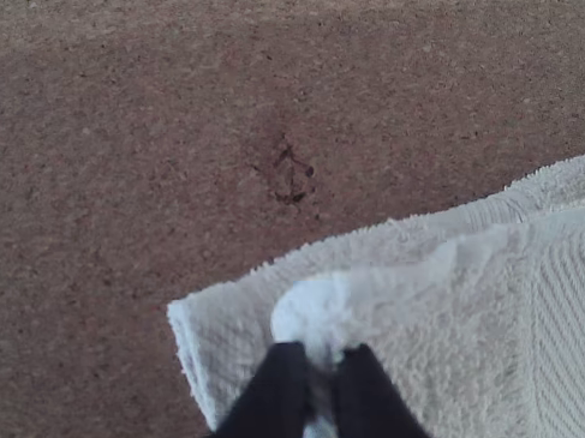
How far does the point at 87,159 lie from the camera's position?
0.148 m

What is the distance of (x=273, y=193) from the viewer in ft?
0.514

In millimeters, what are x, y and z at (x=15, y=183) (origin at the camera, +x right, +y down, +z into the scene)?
(-66, -8, 144)

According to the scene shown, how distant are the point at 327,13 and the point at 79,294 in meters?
0.095

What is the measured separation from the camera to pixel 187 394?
5.69 inches

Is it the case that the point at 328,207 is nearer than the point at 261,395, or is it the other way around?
the point at 261,395

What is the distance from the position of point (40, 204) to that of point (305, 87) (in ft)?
0.234

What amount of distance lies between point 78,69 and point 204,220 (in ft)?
0.162

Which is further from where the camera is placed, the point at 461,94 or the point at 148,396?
the point at 461,94

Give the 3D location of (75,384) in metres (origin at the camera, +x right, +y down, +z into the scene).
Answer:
(-0.050, 0.038, 0.139)

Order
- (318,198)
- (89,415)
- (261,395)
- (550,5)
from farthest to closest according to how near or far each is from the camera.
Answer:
(550,5) → (318,198) → (89,415) → (261,395)

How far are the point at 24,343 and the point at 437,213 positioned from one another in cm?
10.4

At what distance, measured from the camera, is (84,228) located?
14.6cm

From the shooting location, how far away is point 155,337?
14.5 cm

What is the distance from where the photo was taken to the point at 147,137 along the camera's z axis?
152 millimetres

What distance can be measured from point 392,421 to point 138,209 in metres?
0.093

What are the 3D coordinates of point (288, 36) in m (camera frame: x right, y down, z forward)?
(-0.001, -0.047, 0.165)

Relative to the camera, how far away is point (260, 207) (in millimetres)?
155

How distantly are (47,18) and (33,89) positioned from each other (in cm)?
2.0

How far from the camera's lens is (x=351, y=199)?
0.526 feet

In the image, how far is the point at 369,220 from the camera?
0.161m

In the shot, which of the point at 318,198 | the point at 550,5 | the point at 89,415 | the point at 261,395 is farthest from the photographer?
the point at 550,5

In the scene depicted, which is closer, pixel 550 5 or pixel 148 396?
pixel 148 396
